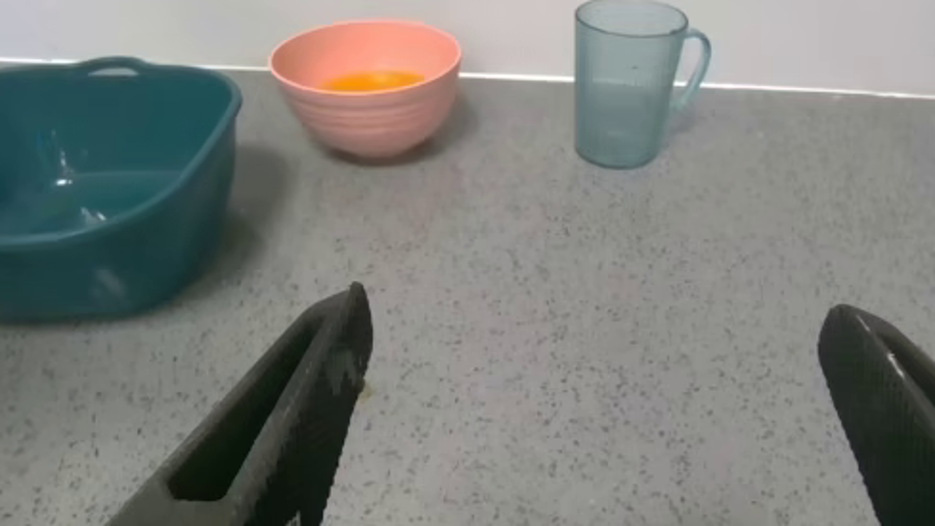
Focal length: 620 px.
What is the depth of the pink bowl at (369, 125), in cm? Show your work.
Real size ~ 12.6 cm
Opposite edges: (282, 88), (456, 88)
Size in the image = 456 - 282 = 174 px
Depth = focal length * real size / size in the image = 620 * 12.6 / 174 = 44.9 cm
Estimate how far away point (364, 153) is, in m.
0.490
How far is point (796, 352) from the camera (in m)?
0.368
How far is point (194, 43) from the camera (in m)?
0.619
